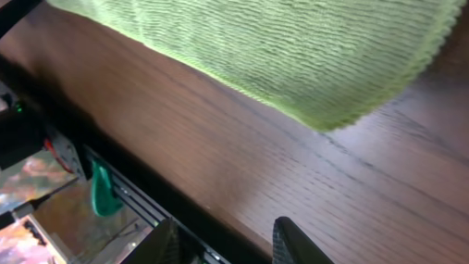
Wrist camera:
Prompt: Where does the cloth seen at (315,35) sit laterally compared with the fingertips?
Response: Right 1.4 inches

Prompt: Tell me how far into the scene the cloth seen at (315,35) sits, measured from the camera.
Response: 4.6 inches

